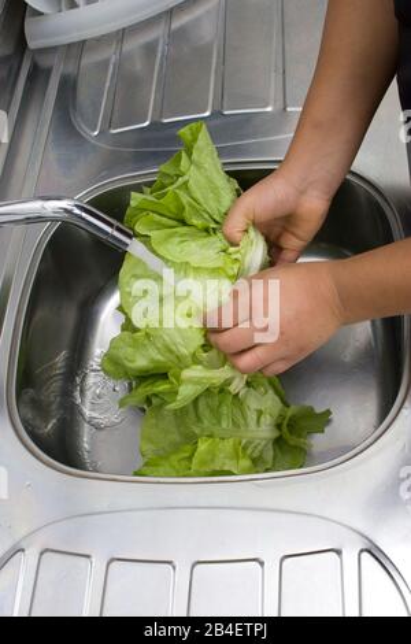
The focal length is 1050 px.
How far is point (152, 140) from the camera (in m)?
1.10
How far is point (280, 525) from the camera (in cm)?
83.5
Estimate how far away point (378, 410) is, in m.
1.00
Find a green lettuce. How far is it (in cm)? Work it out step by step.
Pixel: (182, 352)
Opposite edges: (180, 133), (221, 473)
Apparent size = sqrt((221 - 180)^2 + (473 - 133)^2) = 342 px
Actual size ≈ 31.0 cm
Depth = focal length * actual size / apparent size = 1050 * 31.0 / 342 = 95.2 cm
